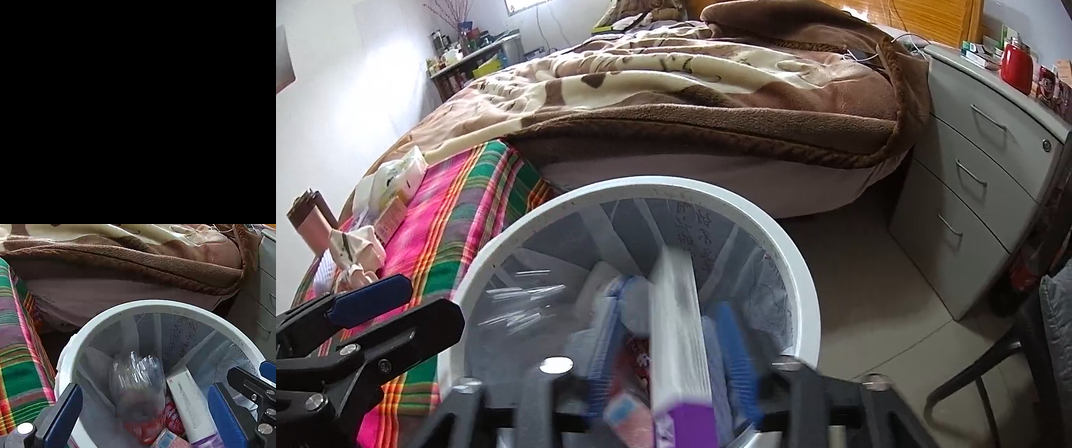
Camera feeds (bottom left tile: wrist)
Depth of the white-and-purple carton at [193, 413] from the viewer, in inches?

10.2

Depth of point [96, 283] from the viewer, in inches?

18.8

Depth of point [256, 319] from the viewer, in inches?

33.1

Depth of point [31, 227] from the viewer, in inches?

21.8

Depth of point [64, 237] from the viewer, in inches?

21.0

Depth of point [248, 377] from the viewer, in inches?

5.8

